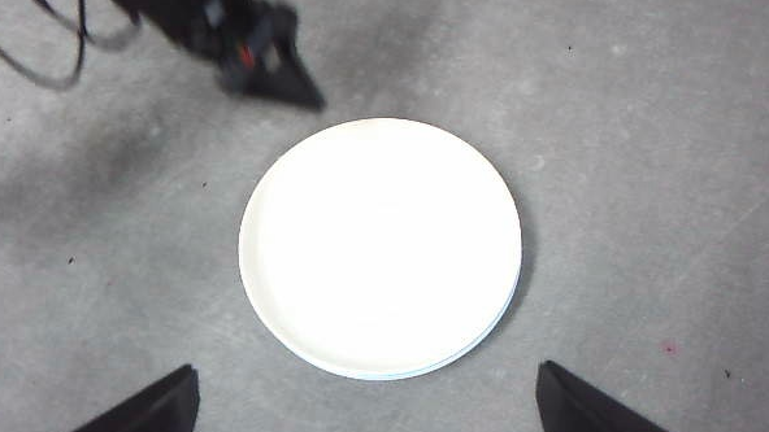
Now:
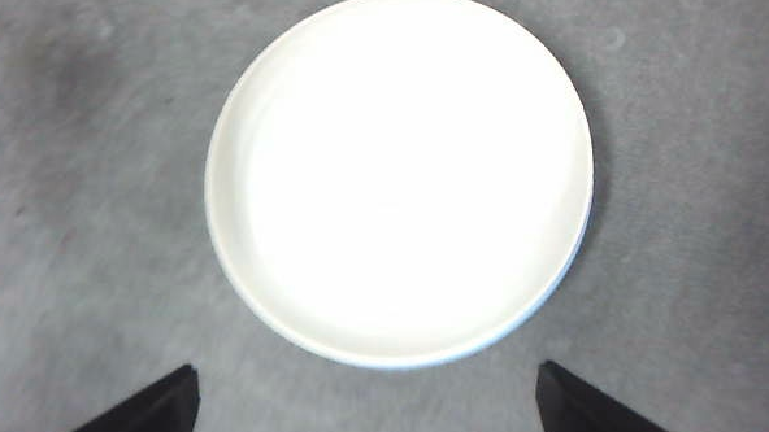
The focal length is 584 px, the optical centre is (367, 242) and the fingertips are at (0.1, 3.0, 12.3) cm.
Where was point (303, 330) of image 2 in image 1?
[306, 354]
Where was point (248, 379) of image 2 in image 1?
[255, 397]
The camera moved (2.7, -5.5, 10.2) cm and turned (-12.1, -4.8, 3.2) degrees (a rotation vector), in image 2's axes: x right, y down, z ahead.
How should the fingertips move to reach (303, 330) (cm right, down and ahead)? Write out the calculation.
Same point in image 1: (306, 354)
Lens distortion: small
Corrected for the turn = (306, 354) rotated by (12.1, 4.8, -3.2) degrees = (359, 231)
Disparity in y = 231 - 330 = -99 px
Pixels from centre = 231 - 242 = -11 px
Depth = (focal length * move down - pixels from centre * move ahead) / disparity = (584 * (-5.5) - (-11) * 10.2) / (-99) = (-3212 - (-112.2)) / (-99) = -3099.8 / (-99) = 31.3 cm
Right of the camera = (x - centre x) * depth / focal length = (303 - 367) * 31.3 / 584 = -3.4 cm
Down from the camera = (y - centre y) * depth / focal length = (330 - 242) * 31.3 / 584 = 4.7 cm
Offset = (right, down, depth) - fingertips = (-3.4, 4.7, 31.3) - (0.1, 3.0, 12.3) = (-3.5, 1.7, 19.0) cm
Would closing now pinch that exact spot? no
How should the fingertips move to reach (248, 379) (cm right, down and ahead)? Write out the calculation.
Same point in image 1: (255, 397)
Lens distortion: small
Corrected for the turn = (255, 397) rotated by (12.1, 4.8, -3.2) degrees = (313, 274)
Disparity in y = 274 - 379 = -105 px
Pixels from centre = 274 - 242 = 32 px
Depth = (focal length * move down - pixels from centre * move ahead) / disparity = (584 * (-5.5) - 32 * 10.2) / (-105) = (-3212 - 326.4) / (-105) = -3538.4 / (-105) = 33.7 cm
Right of the camera = (x - centre x) * depth / focal length = (248 - 367) * 33.7 / 584 = -6.9 cm
Down from the camera = (y - centre y) * depth / focal length = (379 - 242) * 33.7 / 584 = 7.9 cm
Offset = (right, down, depth) - fingertips = (-6.9, 7.9, 33.7) - (0.1, 3.0, 12.3) = (-7.0, 4.9, 21.4) cm
Would closing now pinch that exact spot? no
